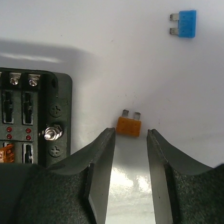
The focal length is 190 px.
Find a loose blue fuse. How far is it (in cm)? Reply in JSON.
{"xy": [186, 17], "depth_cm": 13.7}
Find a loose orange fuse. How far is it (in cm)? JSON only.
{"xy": [129, 126], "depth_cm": 14.8}
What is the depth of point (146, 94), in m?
0.148
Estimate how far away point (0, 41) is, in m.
0.138
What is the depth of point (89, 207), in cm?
6.4
